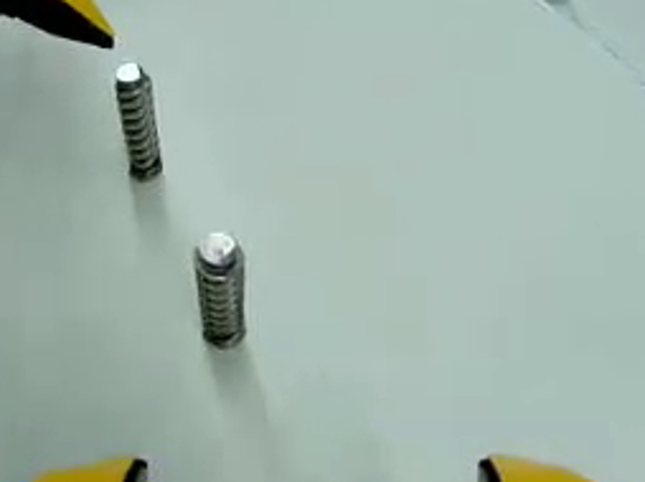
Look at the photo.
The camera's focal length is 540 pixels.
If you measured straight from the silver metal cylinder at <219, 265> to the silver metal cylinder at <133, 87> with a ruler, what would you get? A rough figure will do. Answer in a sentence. The real-world distance between the silver metal cylinder at <219, 265> and the silver metal cylinder at <133, 87> is approximately 0.09 metres.
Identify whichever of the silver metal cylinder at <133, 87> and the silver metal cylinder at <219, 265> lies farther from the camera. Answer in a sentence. Of the two, the silver metal cylinder at <133, 87> and the silver metal cylinder at <219, 265>, the farther is the silver metal cylinder at <133, 87>.
